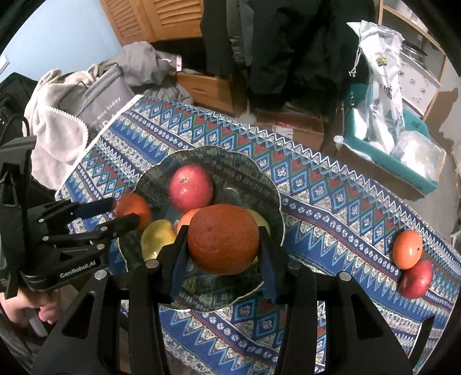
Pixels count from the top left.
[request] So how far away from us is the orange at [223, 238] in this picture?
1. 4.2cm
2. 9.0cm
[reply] 2
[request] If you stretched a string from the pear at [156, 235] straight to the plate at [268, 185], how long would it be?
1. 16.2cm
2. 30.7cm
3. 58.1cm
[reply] 1
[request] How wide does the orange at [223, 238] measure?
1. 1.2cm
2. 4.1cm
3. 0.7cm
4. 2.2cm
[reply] 2
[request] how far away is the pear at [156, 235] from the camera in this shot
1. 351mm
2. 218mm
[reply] 2
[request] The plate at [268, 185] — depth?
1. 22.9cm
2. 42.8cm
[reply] 1
